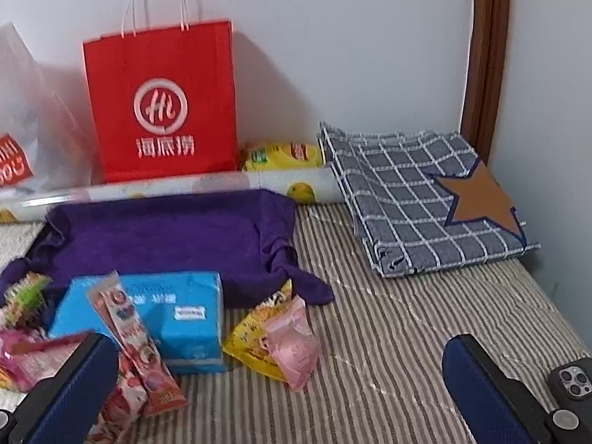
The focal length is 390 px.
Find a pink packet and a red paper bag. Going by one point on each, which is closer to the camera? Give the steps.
Pink packet: at (293, 344), depth ≈ 31.5 cm
Red paper bag: at (159, 88), depth ≈ 53.4 cm
Depths: 31.5 < 53.4
Closer to the camera: pink packet
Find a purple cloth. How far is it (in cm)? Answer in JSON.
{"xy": [236, 235], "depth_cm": 51.7}
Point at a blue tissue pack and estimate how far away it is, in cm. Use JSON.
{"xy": [180, 307], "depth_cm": 32.4}
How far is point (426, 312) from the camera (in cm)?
39.8
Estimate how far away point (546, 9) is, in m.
0.440
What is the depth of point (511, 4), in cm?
52.5
